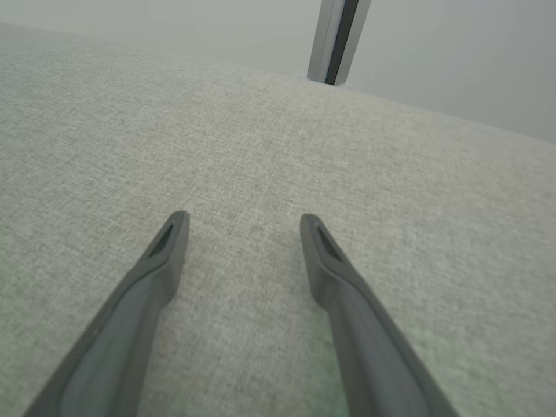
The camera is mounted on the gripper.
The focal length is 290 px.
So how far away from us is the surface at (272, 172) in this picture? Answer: around 13.9 cm
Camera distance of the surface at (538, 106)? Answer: around 45.6 cm
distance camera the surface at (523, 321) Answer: around 10.4 cm
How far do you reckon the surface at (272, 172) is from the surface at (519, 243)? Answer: around 11.2 cm
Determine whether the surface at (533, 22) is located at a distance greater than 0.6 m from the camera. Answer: no
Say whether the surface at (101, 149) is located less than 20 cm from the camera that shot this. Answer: yes
